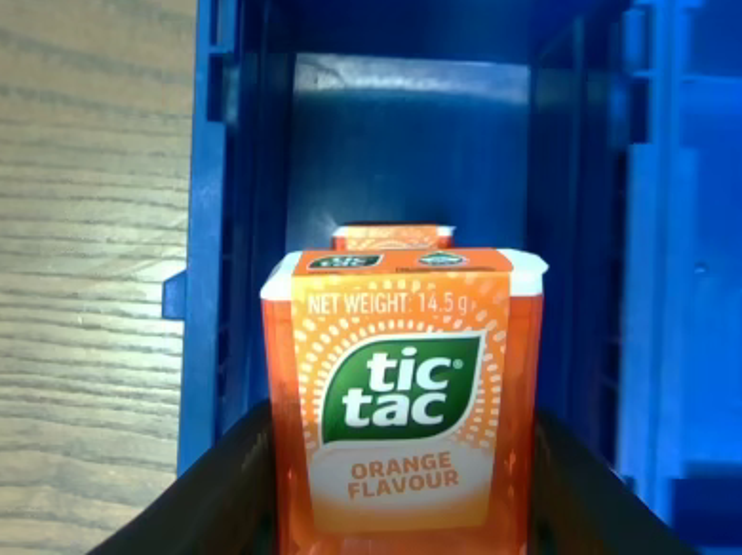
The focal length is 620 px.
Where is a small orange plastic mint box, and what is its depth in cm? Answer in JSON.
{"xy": [402, 327], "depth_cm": 8.1}
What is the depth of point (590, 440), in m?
0.14
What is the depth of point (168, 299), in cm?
12.9
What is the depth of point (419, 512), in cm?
8.4
